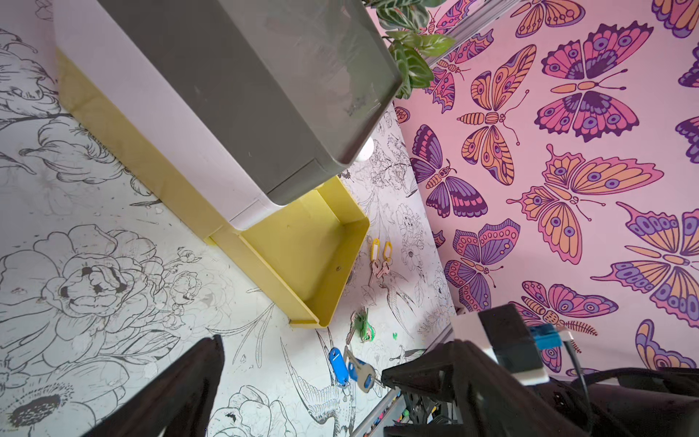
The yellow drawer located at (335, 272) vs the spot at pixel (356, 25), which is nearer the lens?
The spot at pixel (356, 25)
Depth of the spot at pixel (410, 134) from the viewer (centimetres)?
81.9 centimetres
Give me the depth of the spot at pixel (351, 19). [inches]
9.3 inches
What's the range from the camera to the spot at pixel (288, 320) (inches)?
12.9 inches
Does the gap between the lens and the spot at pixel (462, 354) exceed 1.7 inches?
Yes
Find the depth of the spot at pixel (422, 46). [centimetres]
25.1 centimetres
